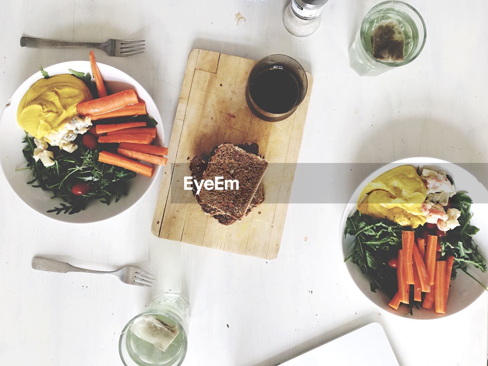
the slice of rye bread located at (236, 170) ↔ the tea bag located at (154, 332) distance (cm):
25
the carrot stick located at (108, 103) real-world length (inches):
3
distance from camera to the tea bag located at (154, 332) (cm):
57
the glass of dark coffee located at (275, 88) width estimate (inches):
3
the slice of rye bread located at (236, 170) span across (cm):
8
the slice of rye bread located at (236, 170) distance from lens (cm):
59
